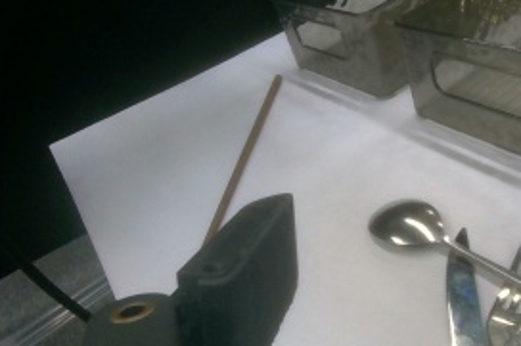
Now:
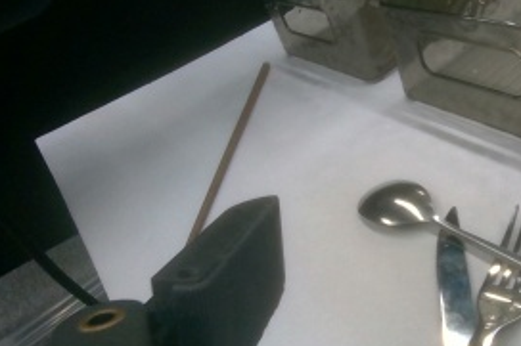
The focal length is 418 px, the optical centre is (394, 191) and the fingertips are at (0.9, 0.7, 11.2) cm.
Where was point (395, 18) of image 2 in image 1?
[409, 38]
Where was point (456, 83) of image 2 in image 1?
[468, 104]
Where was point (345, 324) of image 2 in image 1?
[356, 343]
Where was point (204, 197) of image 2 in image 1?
[216, 209]
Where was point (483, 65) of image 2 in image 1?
[494, 85]
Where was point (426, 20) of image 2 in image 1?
[439, 42]
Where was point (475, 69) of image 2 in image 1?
[486, 89]
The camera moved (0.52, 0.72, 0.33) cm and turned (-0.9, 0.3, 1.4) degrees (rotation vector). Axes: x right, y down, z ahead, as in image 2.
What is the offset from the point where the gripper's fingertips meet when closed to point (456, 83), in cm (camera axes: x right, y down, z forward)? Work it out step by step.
Same point in image 1: (468, 104)
Lens distortion: small
With the camera's turn undone = (468, 104) rotated by (0.9, -0.3, -1.4) degrees = (464, 95)
Disparity in y = 95 - 83 = 12 px
Pixels from centre = 95 - 191 = -96 px
Depth = (focal length · move down - pixels from centre · move ahead) / disparity = (418 · 0.72 - (-96) · 0.33) / 12 = (300.96 - (-31.68)) / 12 = 332.64 / 12 = 27.7 cm
Right of the camera = (x - centre x) · depth / focal length = (456 - 394) · 27.7 / 418 = 4.1 cm
Down from the camera = (y - centre y) · depth / focal length = (83 - 191) · 27.7 / 418 = -7.2 cm
Offset = (right, down, depth) - fingertips = (4.1, -7.2, 27.7) - (0.9, 0.7, 11.2) = (3.2, -7.9, 16.5) cm
Between the fingers? no
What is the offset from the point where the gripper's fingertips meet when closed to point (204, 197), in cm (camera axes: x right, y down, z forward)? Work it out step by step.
Same point in image 1: (216, 209)
Lens distortion: small, but the shift is too small to rely on once the turn is undone
Depth ≈ 29.7 cm
Right of the camera = (x - centre x) · depth / focal length = (204 - 394) · 29.7 / 418 = -13.5 cm
Down from the camera = (y - centre y) · depth / focal length = (197 - 191) · 29.7 / 418 = 0.4 cm
Offset = (right, down, depth) - fingertips = (-13.5, 0.4, 29.7) - (0.9, 0.7, 11.2) = (-14.4, -0.3, 18.5) cm
Between the fingers? no
